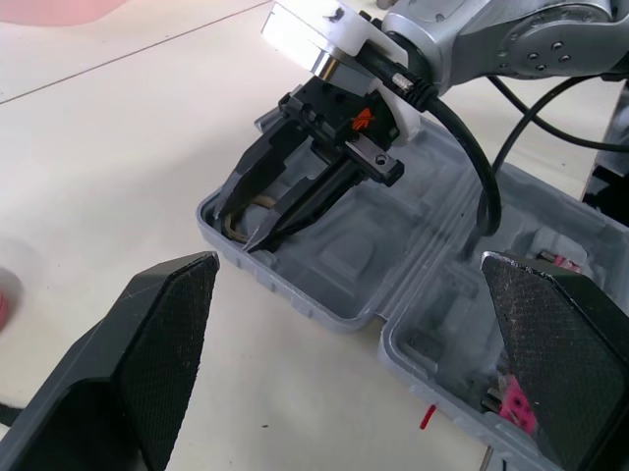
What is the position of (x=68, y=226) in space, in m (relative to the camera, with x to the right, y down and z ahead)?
(-0.145, -0.005, 0.228)

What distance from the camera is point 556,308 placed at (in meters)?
0.07

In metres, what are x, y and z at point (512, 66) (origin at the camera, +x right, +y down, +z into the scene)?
(0.111, -0.094, 0.213)

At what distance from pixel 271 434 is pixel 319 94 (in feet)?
0.55

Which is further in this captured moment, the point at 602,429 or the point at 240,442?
the point at 240,442

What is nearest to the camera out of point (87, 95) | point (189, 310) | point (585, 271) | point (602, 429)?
point (602, 429)

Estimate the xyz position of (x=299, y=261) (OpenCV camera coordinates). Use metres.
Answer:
(-0.008, 0.016, 0.231)

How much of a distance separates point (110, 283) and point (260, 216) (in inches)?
3.63

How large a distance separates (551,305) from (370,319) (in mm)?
132

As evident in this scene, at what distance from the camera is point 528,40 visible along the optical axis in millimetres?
199

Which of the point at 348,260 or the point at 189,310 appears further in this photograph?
the point at 348,260

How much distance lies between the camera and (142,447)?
0.06 meters

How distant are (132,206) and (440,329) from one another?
0.20 meters

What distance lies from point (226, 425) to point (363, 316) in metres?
0.08

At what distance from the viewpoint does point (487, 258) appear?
0.10 meters

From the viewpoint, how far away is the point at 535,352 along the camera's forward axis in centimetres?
7.9

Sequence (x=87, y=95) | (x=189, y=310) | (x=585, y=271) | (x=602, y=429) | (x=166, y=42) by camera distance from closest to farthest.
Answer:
(x=602, y=429) → (x=189, y=310) → (x=585, y=271) → (x=87, y=95) → (x=166, y=42)

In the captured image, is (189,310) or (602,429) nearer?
(602,429)

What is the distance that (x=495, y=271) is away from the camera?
0.320 ft

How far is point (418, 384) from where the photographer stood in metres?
0.18

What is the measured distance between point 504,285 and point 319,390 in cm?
12.6

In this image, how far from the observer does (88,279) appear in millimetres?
210

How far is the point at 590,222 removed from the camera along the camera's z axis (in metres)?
0.28
